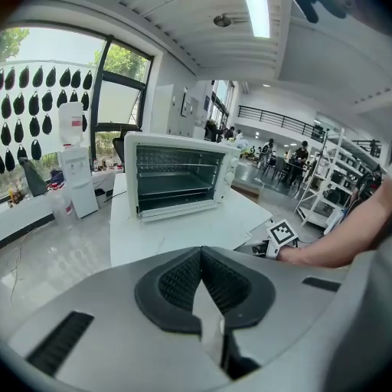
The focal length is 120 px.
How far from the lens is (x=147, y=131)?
191.2 cm

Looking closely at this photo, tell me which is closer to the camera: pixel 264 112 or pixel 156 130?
pixel 156 130

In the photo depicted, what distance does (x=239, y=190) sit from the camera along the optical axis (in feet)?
8.181

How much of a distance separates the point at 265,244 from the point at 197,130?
109.90 inches

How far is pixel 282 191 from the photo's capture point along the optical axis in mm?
2569

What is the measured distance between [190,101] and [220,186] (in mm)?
2289

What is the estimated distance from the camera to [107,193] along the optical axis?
1.636m

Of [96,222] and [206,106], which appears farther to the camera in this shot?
[206,106]

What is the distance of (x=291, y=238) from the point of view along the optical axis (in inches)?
9.22

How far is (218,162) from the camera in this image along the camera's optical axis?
46.7 cm

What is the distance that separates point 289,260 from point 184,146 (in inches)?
16.76

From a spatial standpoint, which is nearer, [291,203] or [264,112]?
[291,203]

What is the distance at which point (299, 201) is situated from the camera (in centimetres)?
227.4

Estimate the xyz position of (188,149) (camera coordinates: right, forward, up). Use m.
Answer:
(-0.024, 0.361, 0.152)

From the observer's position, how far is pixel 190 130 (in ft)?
7.483

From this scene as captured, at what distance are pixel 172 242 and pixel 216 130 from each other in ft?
13.501

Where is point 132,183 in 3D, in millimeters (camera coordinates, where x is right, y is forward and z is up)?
(-180, 307, 35)

